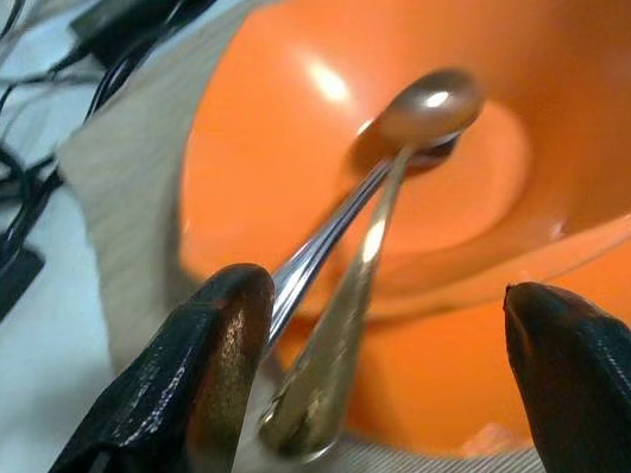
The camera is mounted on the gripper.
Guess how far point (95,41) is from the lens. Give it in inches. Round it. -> 15 inches
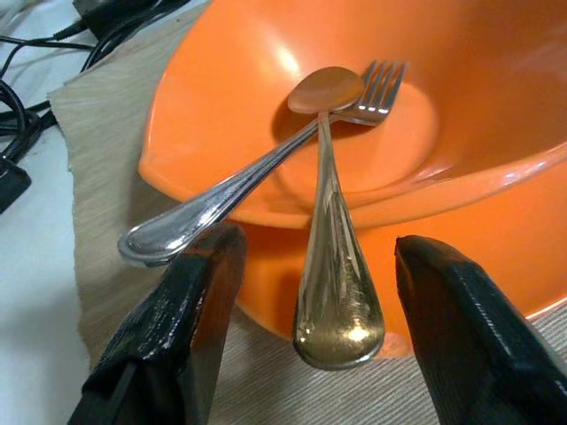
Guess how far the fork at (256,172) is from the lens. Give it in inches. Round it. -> 6 inches
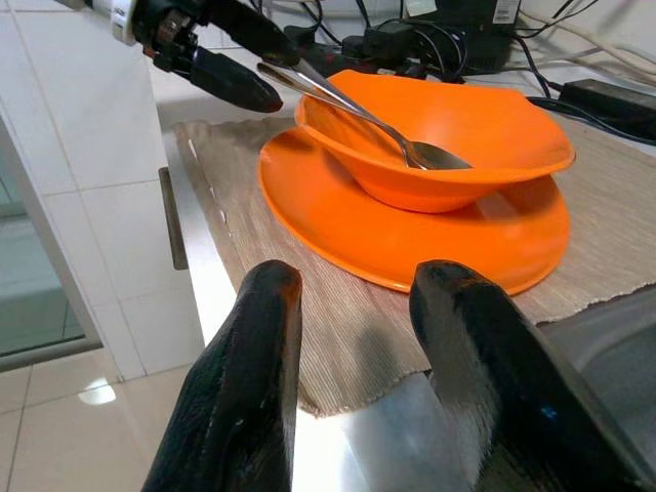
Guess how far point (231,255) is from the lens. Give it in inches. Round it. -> 10 inches
